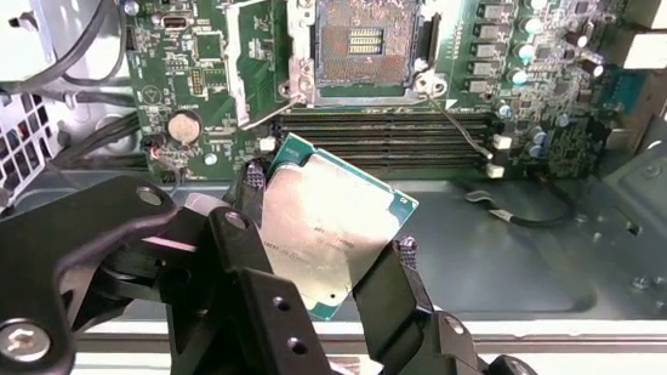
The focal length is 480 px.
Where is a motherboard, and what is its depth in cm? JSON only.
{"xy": [429, 68], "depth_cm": 28.4}
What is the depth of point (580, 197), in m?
0.299
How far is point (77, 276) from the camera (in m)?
0.085
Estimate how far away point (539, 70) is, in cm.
28.7
